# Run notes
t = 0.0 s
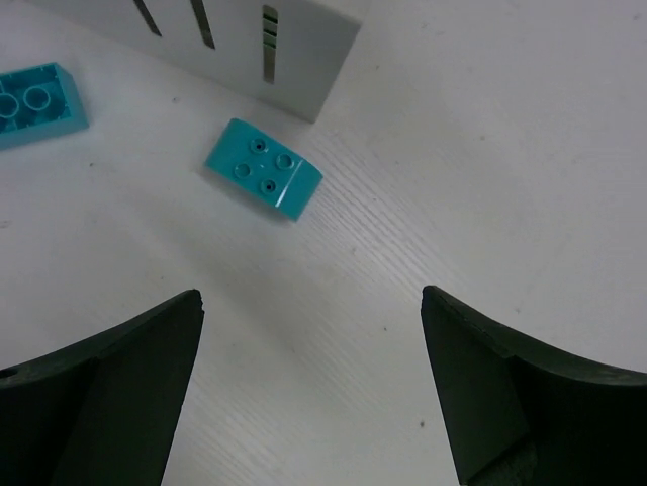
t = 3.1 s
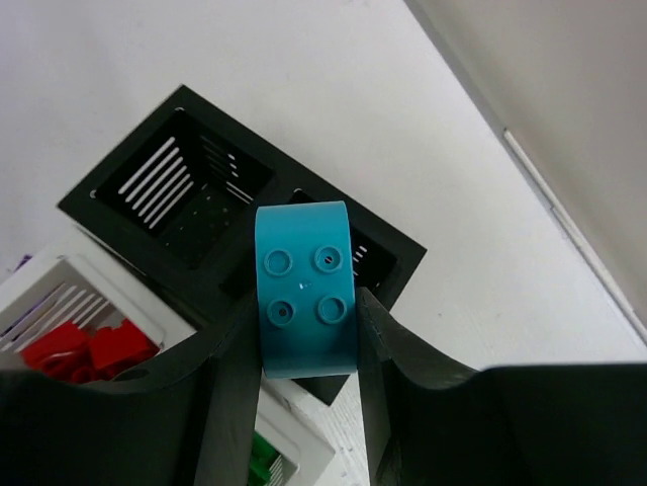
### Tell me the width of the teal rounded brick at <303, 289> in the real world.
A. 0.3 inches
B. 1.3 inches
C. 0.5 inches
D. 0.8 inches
B

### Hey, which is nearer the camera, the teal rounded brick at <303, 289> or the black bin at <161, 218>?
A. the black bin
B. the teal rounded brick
B

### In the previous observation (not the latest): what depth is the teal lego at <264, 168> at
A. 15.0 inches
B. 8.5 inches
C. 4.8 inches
B

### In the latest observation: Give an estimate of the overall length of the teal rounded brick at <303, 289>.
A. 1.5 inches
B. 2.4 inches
B

